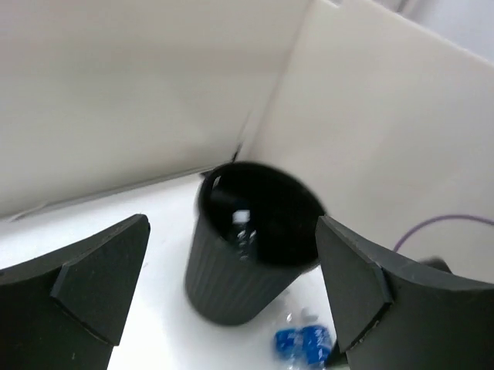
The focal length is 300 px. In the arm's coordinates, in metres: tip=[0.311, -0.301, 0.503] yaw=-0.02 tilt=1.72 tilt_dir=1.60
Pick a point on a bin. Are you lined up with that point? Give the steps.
Bin: at (231, 270)
Going straight down, the gripper lands: below the image
Offset right in the image ≈ 0.086 m
Offset up in the image ≈ 0.159 m
Image right, in the arm's axes = (cos(yaw), sin(yaw)) = (cos(-0.02), sin(-0.02)) = (1.000, -0.020)
Image up, in the arm's axes = (-sin(yaw), cos(yaw)) = (0.020, 1.000)
Move = offset right × image right + offset up × image up = 0.086 × (1.000, -0.020) + 0.159 × (0.020, 1.000) = (0.089, 0.157) m
Target = tip + move = (0.311, -0.301) + (0.089, 0.157) = (0.400, -0.144) m
Length of the move = √(0.089² + 0.157²) = 0.180 m
Lined up (within 0.02 m)? 0.180 ≥ 0.02, so no
